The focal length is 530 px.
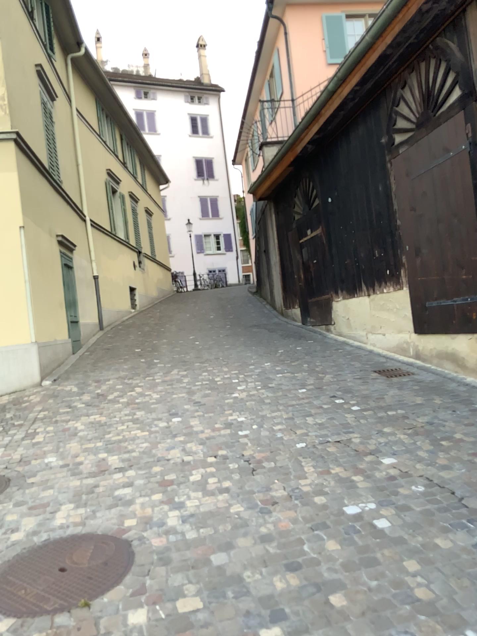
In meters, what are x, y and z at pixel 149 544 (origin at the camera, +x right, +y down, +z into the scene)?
(-0.50, 1.26, 2.93)

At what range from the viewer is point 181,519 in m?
3.18

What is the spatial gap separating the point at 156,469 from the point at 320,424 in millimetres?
1569

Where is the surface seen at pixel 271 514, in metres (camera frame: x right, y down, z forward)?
(0.19, 1.18, 3.15)

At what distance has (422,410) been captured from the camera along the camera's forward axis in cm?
492

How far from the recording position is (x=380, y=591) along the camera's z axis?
7.75ft

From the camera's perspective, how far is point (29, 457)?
4.62 m

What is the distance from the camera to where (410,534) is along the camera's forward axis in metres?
2.81

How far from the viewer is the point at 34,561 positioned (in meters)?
2.84

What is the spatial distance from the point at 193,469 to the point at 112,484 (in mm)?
602

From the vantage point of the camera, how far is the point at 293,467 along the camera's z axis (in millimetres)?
3838

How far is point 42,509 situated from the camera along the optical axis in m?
3.50

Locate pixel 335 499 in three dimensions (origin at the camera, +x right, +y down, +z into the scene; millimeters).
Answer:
(594, 1134, 3266)

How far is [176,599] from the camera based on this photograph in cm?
241

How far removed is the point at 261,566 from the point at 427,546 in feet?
2.80
